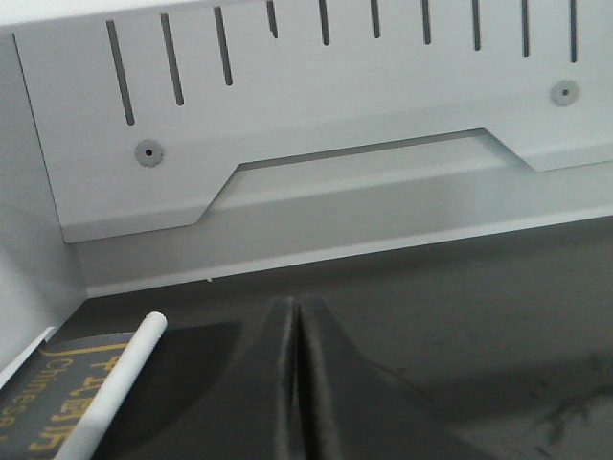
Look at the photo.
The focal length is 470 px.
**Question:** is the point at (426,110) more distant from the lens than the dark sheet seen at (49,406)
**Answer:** Yes.

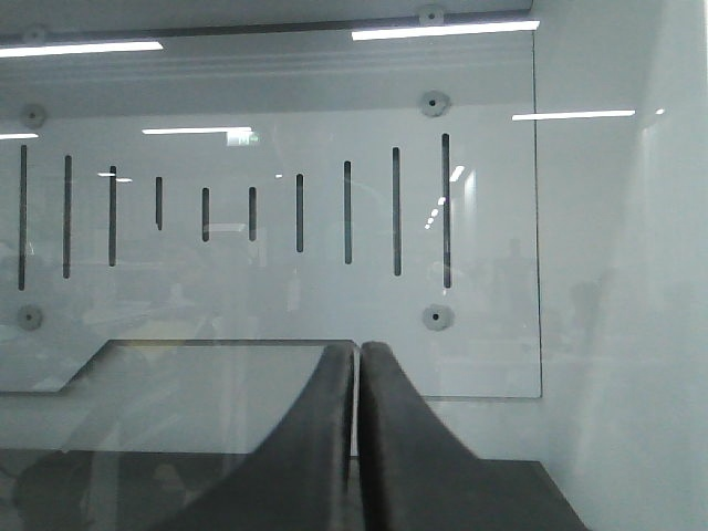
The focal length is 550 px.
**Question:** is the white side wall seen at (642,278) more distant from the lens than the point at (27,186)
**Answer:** No.

